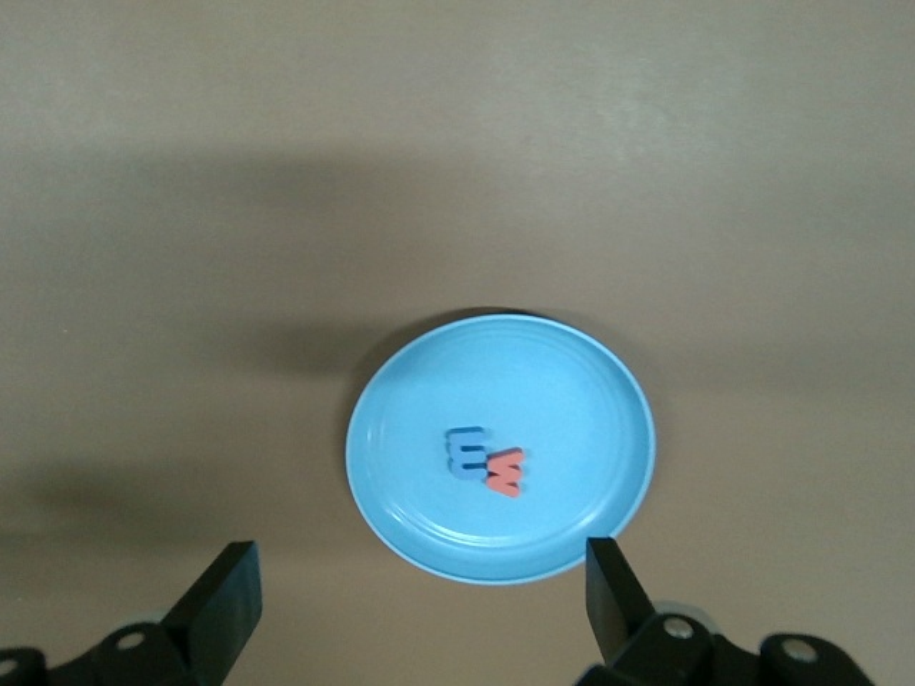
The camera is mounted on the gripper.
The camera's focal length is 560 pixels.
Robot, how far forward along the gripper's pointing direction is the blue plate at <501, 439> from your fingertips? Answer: Approx. 20.5 centimeters.
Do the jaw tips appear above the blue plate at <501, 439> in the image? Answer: No.
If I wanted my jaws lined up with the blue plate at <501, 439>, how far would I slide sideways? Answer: Looks like 4.0 centimeters to the right.
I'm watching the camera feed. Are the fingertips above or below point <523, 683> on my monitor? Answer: In the image, the fingertips are above point <523, 683>.
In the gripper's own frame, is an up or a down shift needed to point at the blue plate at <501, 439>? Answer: Shift down.
